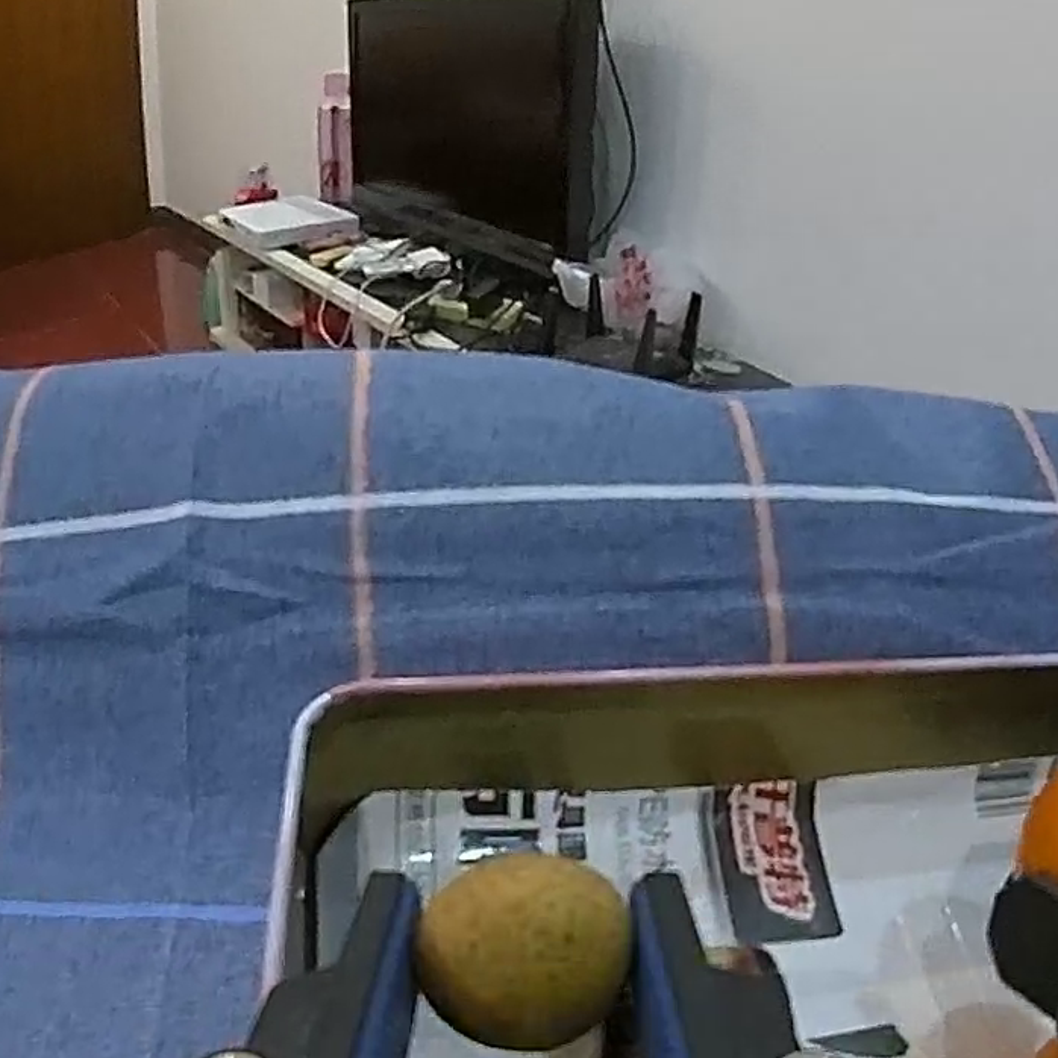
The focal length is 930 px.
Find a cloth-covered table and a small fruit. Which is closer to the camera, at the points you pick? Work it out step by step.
Cloth-covered table: pixel (550, 572), depth ≈ 19.9 cm
Small fruit: pixel (525, 952), depth ≈ 10.4 cm
Compare the depths: 10.4 < 19.9
Answer: small fruit
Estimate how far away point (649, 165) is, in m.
1.32
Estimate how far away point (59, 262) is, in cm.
340.3
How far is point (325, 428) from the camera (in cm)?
20.6
